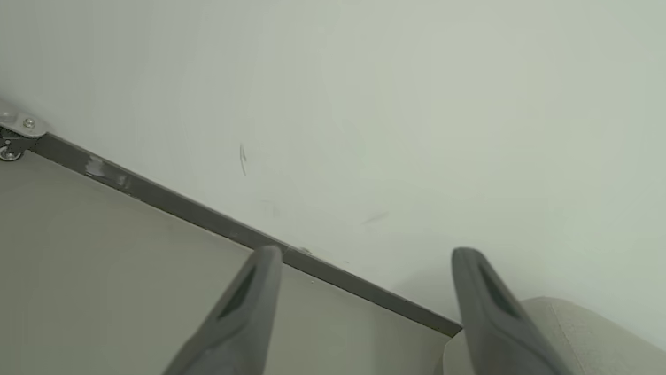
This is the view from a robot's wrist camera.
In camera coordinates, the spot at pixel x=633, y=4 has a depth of 61.1 cm.
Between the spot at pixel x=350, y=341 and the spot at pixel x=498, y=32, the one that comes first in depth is the spot at pixel x=498, y=32.
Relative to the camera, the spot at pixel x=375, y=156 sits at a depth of 77.1 cm.
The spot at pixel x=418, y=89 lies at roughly 70.5 cm from the camera.
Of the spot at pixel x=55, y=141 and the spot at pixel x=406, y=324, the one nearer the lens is the spot at pixel x=55, y=141.
